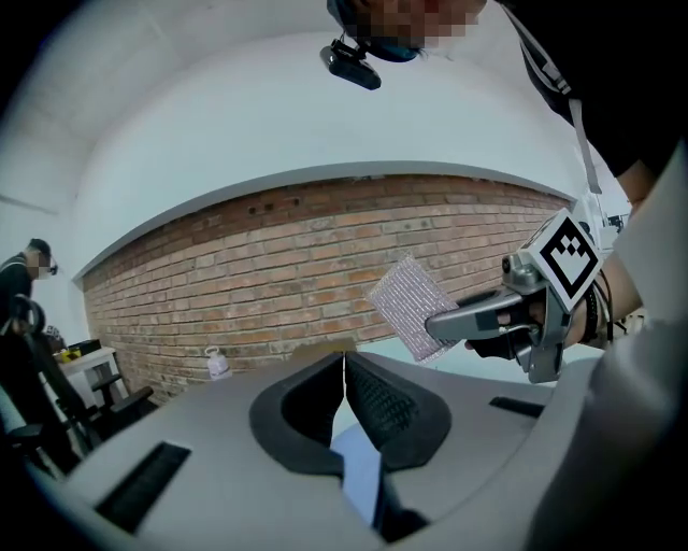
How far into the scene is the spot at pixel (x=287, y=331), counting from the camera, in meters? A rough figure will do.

0.62 m or so.

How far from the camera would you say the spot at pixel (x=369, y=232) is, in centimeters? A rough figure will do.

It's 68 cm away.

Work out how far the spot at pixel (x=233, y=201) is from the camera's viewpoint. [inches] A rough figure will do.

Roughly 23 in.

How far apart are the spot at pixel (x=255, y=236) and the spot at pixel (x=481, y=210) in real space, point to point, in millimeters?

roughly 1240 mm

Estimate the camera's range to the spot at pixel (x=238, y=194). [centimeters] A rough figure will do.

52 cm, roughly.

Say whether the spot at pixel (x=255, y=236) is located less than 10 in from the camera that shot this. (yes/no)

no

